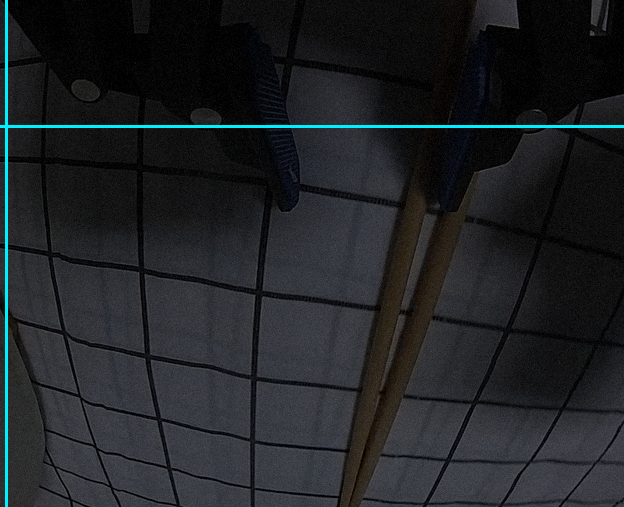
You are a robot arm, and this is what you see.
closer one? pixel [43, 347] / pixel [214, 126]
pixel [214, 126]
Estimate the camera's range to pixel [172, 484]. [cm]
19.7 cm
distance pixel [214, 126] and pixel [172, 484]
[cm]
20.0 cm
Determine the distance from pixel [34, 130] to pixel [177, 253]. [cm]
7.9 cm
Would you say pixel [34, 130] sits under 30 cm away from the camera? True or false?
true
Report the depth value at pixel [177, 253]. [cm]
14.3 cm
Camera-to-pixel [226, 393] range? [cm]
16.5 cm
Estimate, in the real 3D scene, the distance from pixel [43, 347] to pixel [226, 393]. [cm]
9.7 cm
